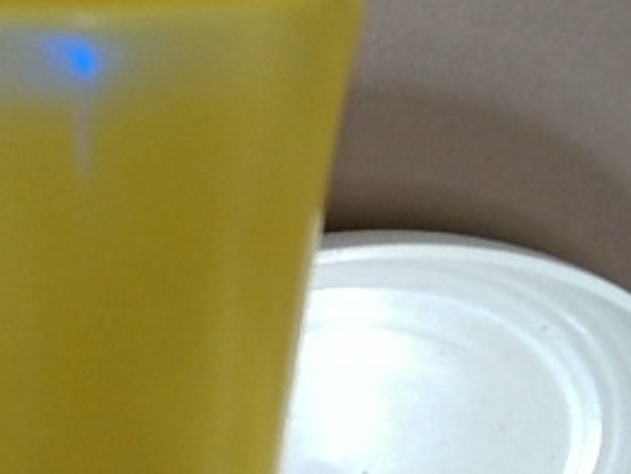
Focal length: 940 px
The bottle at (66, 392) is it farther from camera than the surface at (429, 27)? no
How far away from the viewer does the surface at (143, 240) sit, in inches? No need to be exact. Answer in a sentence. In this image, the depth of the surface at (143, 240) is roughly 5 in.
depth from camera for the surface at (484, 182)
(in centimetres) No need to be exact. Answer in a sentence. The estimated depth of the surface at (484, 182) from the camera is 21 cm.
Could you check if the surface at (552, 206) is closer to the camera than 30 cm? yes
